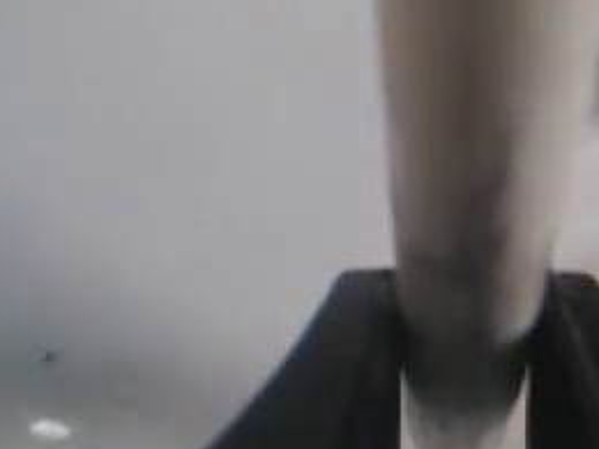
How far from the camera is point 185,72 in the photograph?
0.145 m

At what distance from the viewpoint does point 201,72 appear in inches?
5.74

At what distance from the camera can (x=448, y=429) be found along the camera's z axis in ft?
0.378

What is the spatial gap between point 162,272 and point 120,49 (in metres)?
0.035

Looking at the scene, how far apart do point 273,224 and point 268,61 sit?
0.086 feet

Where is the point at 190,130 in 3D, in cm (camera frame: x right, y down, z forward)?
(-1.4, -1.2, 15.0)

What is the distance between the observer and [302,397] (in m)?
0.092

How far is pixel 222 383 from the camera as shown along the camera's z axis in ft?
0.579

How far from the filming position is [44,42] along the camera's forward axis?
0.135 metres

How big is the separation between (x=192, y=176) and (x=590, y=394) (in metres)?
0.076

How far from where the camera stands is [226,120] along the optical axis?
152 mm

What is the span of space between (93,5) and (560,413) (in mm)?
73

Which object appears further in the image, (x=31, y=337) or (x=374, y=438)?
(x=31, y=337)

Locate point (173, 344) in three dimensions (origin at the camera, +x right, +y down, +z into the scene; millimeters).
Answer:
(-17, 16, 168)

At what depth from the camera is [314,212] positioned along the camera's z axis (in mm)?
167

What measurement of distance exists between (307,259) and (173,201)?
0.025 metres

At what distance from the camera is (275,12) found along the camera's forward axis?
0.145 m

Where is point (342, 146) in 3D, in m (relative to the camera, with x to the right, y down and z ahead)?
(0.006, -0.011, 0.162)

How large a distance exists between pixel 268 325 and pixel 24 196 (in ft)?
0.147
